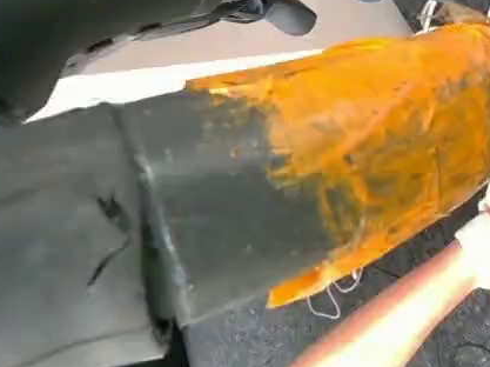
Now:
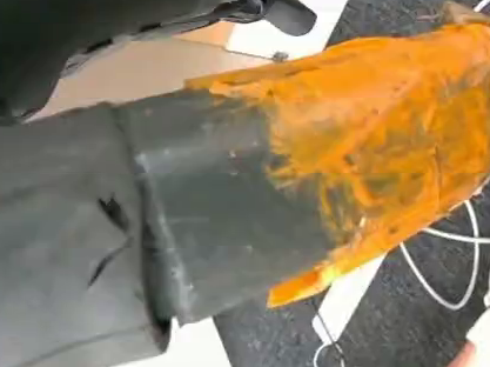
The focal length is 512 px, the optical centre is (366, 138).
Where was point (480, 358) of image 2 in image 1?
[463, 256]
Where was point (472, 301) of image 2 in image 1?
[468, 203]
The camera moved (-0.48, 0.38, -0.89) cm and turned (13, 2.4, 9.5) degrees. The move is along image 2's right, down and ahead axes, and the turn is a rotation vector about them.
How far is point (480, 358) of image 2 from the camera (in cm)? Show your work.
In image 1: (463, 256)
Lens distortion: small
Corrected for the turn = (463, 256) rotated by (-13, -2.4, -9.5) degrees = (477, 367)
Disparity in y = 367 - 358 = 9 px, too small to triangulate
Depth by eye ≈ 47.3 cm
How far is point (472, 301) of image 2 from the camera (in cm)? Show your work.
In image 1: (468, 203)
Lens distortion: small
Corrected for the turn = (468, 203) rotated by (-13, -2.4, -9.5) degrees = (470, 308)
Disparity in y = 308 - 301 = 7 px, too small to triangulate
Depth by eye ≈ 61.8 cm
